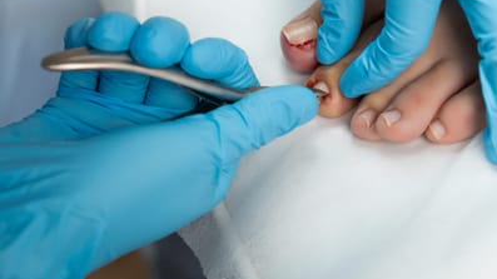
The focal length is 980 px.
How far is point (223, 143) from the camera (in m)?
0.427
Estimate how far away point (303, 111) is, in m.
0.442
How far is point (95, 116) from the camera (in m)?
0.458
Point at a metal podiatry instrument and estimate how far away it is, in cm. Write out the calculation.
Pixel: (132, 65)
Edge pixels: (44, 58), (322, 95)
Apparent span = √((322 − 44)² + (95 − 58)²) = 280 px
True span ≈ 11.5 cm
Distance from the camera = focal length × true span / apparent span = 980 × 11.5 / 280 = 40.2 cm
